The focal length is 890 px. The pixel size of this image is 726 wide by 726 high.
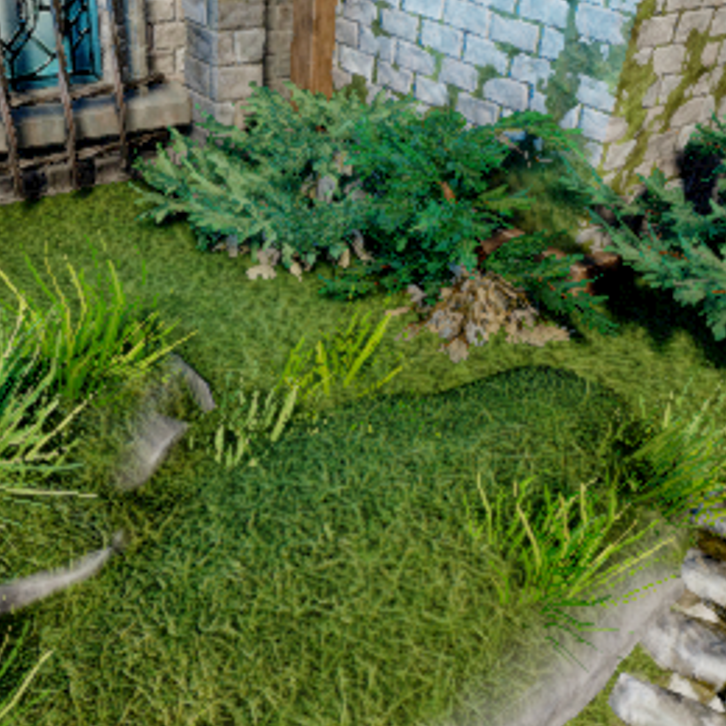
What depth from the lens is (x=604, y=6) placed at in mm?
5519

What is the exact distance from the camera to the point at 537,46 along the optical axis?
5.97m

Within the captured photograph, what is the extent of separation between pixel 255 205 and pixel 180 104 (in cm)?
142

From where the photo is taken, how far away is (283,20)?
741cm

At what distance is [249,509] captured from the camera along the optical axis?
4.15 meters

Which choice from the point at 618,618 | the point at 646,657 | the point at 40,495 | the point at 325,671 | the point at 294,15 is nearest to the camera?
the point at 325,671

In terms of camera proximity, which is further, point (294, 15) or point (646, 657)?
point (294, 15)

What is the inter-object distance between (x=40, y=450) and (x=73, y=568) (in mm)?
657

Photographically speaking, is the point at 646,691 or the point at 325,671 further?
the point at 646,691

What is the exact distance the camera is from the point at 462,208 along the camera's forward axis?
219 inches

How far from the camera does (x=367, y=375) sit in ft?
18.0

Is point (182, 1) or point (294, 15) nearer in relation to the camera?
point (182, 1)

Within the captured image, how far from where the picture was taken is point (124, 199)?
676cm

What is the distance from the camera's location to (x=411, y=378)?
556 centimetres

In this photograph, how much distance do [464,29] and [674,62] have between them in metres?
1.45

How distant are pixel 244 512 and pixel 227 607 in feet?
2.00

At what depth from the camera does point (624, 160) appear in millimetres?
6004

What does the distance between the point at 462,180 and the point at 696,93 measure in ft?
5.75

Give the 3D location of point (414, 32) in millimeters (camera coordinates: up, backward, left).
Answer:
(2382, -6778, -389)

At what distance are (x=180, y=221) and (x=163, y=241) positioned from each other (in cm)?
33

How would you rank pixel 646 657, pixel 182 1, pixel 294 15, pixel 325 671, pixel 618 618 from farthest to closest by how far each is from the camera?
pixel 294 15
pixel 182 1
pixel 646 657
pixel 618 618
pixel 325 671

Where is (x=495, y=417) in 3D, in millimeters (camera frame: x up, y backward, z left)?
(-325, -4962, -746)

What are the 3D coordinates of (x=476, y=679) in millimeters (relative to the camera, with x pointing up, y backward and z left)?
(-1340, -3627, -477)
